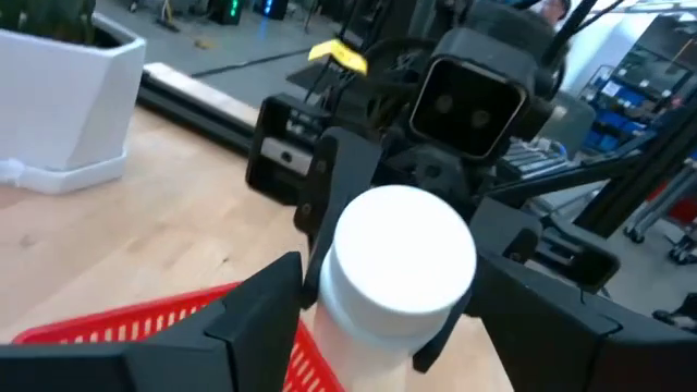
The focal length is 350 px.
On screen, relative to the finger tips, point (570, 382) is lower.
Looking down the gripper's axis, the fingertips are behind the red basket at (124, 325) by 77 mm.
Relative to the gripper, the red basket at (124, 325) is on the left.
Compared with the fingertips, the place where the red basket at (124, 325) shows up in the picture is lower.
